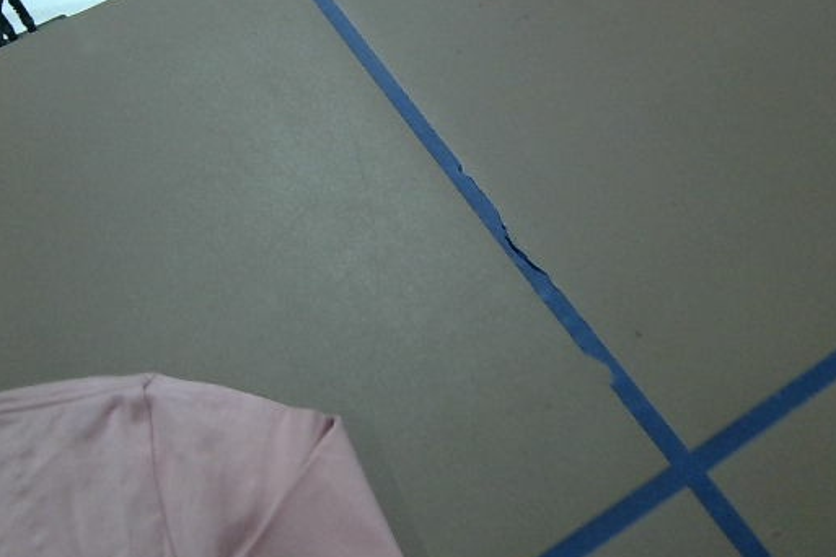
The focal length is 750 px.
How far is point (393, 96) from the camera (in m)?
0.420
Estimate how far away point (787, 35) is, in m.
0.421
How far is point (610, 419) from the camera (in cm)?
32.9
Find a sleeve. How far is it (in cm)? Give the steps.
Position in the image: (286, 556)
Edges: (166, 522), (379, 506)
Size in the image = √((379 - 166)² + (522 - 506)²) = 214 px
Physical size ≈ 9.0 cm
Distance = focal length · physical size / size in the image = 750 · 9.0 / 214 = 31.5 cm
